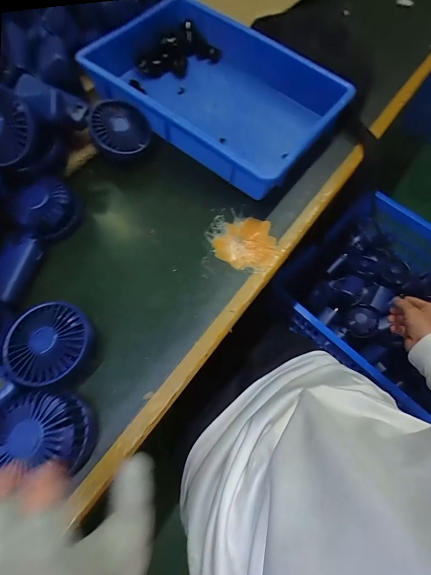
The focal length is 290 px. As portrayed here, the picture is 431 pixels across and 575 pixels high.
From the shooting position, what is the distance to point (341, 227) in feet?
2.908

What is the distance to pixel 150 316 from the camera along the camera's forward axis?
369mm

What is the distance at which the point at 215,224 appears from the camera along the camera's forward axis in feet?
1.387

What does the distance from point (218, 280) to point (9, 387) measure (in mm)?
257

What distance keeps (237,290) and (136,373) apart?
16.0 cm

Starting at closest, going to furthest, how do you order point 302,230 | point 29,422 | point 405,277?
point 29,422 → point 302,230 → point 405,277

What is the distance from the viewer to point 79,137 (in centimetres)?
44.2

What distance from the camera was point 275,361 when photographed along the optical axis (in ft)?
1.742

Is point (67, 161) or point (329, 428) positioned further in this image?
point (67, 161)

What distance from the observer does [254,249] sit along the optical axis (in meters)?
0.401

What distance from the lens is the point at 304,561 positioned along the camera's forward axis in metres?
0.187

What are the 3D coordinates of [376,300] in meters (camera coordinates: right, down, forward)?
(0.457, 0.036, 0.834)

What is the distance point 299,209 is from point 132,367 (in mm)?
317

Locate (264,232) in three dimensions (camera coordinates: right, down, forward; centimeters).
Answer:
(6.9, -7.8, 41.4)

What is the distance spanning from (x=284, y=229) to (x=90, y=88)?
41.2 cm

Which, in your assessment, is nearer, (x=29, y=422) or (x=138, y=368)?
(x=29, y=422)

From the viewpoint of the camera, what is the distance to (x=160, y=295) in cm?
37.9

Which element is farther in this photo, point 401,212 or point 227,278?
point 401,212

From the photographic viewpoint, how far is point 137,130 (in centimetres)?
43.9

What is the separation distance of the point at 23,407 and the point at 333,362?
0.439 meters

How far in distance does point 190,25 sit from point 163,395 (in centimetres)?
63.4

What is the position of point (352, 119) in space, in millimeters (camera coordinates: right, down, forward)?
(232, -284, 496)

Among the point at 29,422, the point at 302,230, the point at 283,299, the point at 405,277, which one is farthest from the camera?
the point at 405,277
